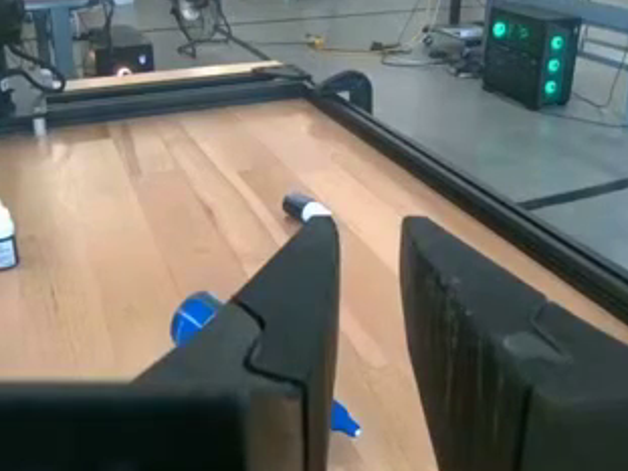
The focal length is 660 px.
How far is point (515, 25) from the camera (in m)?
3.451
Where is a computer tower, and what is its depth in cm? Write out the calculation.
Position in the image: (532, 35)
Edges: (523, 103), (536, 9)
Size in the image = sqrt((536 - 523)^2 + (103 - 9)^2) = 95 px
True size ≈ 48.4 cm
Distance = focal length * true size / size in the image = 660 * 48.4 / 95 = 336.3 cm
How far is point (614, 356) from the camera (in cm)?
6.3
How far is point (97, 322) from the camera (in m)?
0.393
